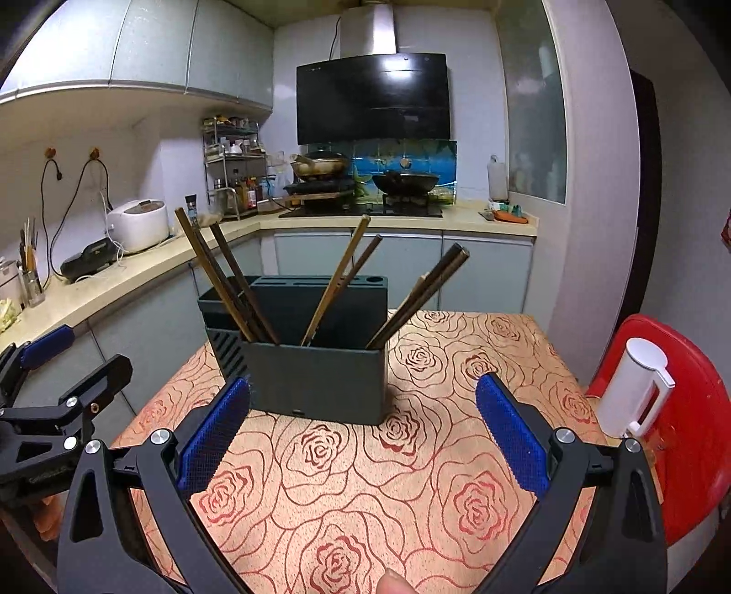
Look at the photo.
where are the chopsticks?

they're standing in the dark grey holder on the table.

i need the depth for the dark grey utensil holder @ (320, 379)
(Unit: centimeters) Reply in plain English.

Its depth is about 29.4 centimetres.

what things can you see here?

there's a dark holder with chopsticks, a patterned table, a white jug, a red chair, a stove with pans, a rice cooker, cabinets and some gripper jaws.

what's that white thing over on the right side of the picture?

it's a white jug or kettle with a handle.

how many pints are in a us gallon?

there are 8 pints in a us gallon.

